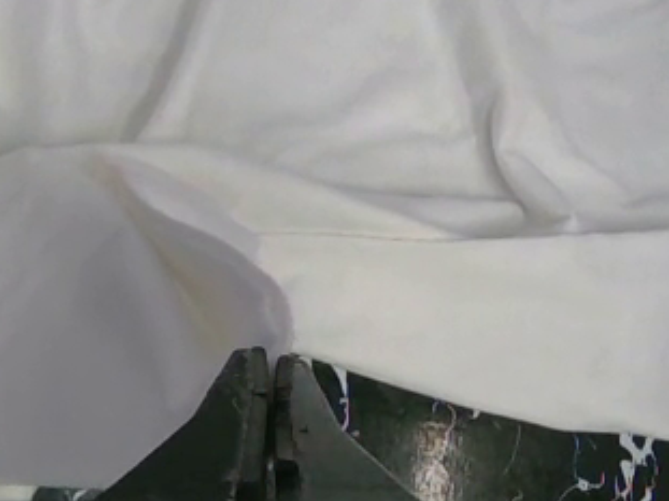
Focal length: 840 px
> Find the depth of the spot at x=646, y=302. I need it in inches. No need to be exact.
about 16 in
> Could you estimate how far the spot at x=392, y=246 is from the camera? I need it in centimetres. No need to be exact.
about 35 cm
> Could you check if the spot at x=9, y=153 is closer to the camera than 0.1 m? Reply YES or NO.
NO
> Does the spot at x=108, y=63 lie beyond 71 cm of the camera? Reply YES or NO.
NO
